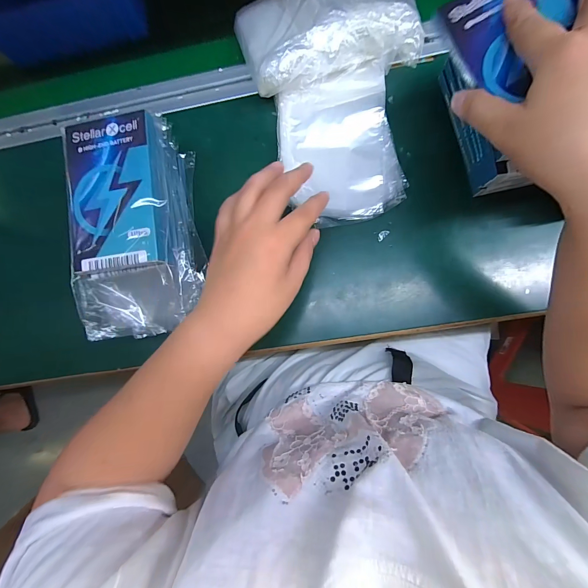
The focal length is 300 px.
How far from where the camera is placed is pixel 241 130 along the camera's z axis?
34.7 centimetres

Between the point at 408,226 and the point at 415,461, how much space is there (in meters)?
0.22

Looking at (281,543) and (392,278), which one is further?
(392,278)

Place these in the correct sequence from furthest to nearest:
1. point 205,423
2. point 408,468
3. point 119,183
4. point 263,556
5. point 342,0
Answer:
point 205,423 → point 342,0 → point 119,183 → point 408,468 → point 263,556

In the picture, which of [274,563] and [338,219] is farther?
[338,219]

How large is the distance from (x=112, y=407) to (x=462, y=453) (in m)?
0.27

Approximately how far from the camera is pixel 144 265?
25.9 cm

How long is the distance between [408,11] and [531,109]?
0.693 ft

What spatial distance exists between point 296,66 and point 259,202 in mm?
189

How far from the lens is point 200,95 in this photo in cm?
36.2

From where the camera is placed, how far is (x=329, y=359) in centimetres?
39.2

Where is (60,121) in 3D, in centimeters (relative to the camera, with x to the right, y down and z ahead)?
(-30.1, -22.2, 38.1)

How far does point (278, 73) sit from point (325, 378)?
33.7cm

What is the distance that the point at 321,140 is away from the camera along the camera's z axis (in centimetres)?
32.2

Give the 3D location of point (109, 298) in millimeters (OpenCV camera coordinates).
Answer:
(-178, 4, 285)

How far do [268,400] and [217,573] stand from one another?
0.21 meters

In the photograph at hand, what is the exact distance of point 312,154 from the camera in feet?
1.06

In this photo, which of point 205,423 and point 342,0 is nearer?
point 342,0

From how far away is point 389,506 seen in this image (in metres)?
0.17

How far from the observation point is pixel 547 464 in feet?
0.67

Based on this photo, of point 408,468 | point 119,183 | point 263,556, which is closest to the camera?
point 263,556

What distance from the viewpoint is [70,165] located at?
0.850 feet

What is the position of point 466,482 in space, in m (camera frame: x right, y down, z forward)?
(0.105, 0.114, 0.180)
